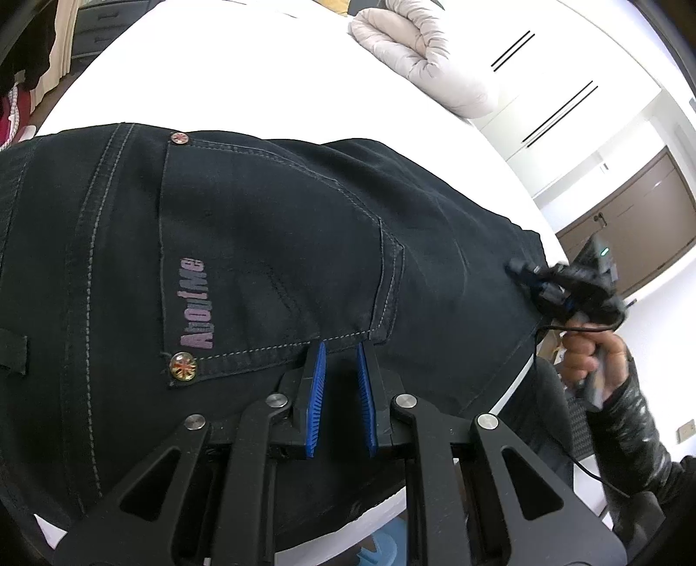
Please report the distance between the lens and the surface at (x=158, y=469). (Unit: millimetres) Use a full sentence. The camera sees the surface at (x=158, y=469) at a depth of 44 millimetres.
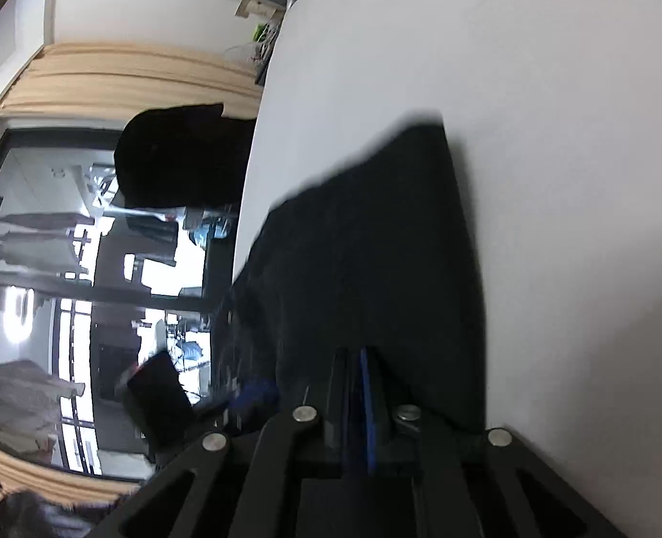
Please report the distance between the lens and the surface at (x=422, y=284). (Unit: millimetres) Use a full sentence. The camera sees the surface at (x=422, y=284) at a depth of 103 millimetres.
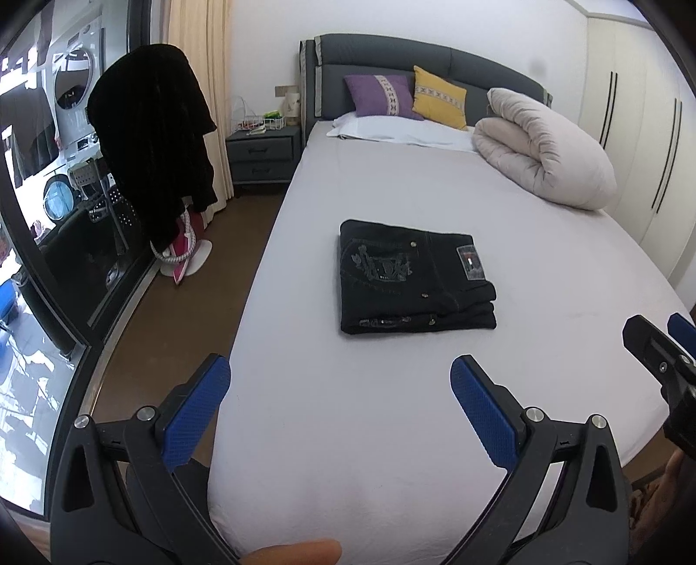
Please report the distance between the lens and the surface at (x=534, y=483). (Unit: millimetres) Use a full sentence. The camera sees the surface at (x=534, y=483) at a depth of 39 millimetres.
